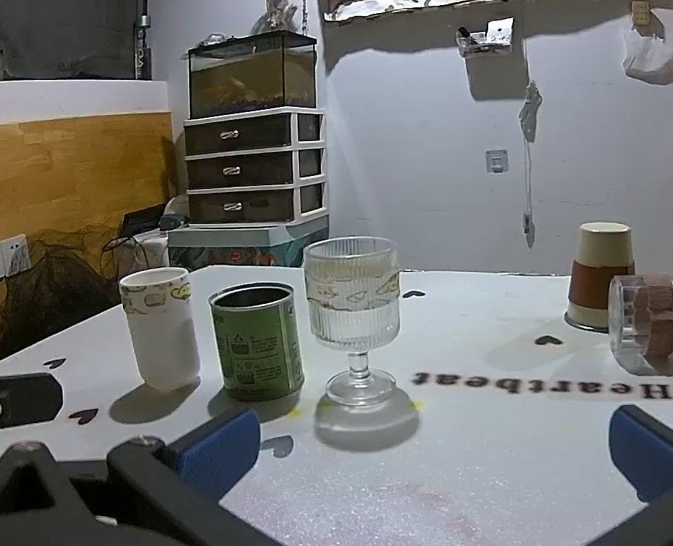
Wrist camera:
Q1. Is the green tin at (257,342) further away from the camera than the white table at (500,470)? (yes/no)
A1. yes

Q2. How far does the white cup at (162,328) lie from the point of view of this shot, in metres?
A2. 0.4

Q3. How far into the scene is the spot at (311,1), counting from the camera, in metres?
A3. 1.4

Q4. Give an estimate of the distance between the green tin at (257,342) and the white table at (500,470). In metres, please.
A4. 0.2

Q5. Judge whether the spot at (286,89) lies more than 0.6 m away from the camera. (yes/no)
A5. yes

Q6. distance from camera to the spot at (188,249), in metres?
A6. 1.4

